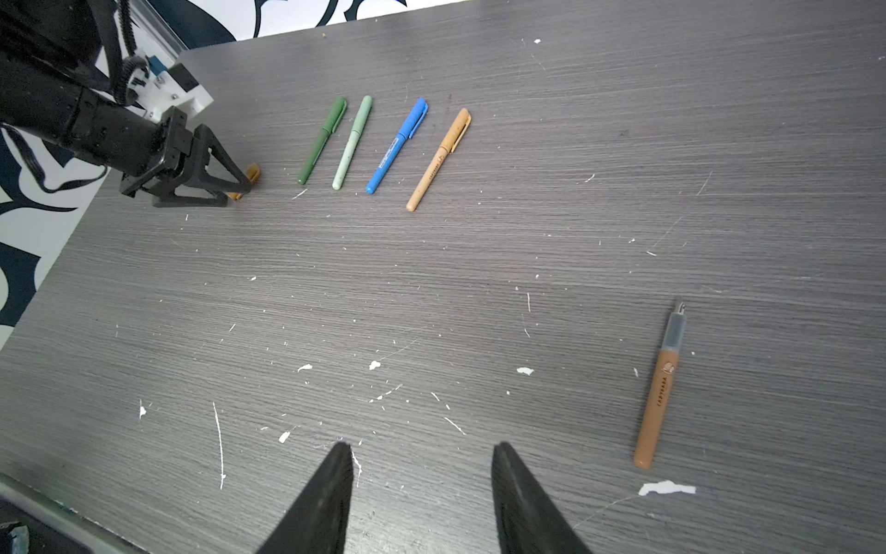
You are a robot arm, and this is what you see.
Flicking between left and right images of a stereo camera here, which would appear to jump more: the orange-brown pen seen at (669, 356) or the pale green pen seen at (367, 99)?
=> the orange-brown pen
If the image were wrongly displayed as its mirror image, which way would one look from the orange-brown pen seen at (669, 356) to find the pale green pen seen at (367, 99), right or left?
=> right
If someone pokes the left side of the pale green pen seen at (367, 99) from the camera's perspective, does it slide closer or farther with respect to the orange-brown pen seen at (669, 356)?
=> closer
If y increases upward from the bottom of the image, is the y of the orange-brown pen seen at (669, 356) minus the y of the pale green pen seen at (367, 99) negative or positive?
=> negative
